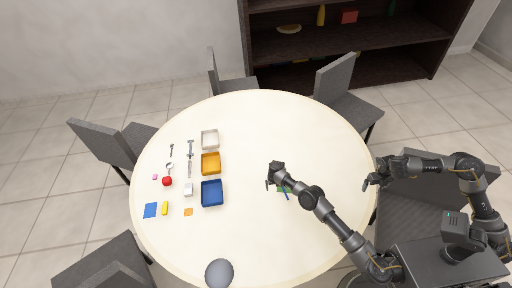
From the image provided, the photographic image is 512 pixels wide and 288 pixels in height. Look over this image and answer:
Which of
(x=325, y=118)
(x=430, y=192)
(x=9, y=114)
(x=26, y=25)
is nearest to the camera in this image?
(x=430, y=192)

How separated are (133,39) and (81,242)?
2706 mm

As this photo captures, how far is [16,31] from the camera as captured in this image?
127.55 inches

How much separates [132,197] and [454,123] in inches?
140.19

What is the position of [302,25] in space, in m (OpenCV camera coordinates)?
(0.678, -1.729, 3.607)

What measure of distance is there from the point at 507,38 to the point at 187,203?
505.1 cm

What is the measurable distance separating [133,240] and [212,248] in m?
0.69

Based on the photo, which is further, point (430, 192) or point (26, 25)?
point (26, 25)

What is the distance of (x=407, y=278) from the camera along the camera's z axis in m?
0.94

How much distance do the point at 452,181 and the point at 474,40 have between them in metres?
3.66

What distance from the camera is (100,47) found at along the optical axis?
11.622 ft

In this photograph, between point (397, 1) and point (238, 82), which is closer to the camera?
point (238, 82)

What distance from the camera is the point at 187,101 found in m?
3.65

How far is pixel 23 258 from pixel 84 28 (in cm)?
282.3

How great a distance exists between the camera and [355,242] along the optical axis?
3.340 ft

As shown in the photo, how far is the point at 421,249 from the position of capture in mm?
974

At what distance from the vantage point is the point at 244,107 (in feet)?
7.40

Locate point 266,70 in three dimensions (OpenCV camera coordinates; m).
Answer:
(0.167, -1.168, 3.930)

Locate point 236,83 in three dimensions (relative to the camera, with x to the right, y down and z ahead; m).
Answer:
(-0.233, -0.721, 2.948)

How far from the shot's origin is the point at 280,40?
3.34 m

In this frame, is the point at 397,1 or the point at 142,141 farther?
the point at 397,1

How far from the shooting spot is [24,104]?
3.88m

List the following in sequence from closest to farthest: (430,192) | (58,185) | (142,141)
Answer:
(430,192)
(142,141)
(58,185)
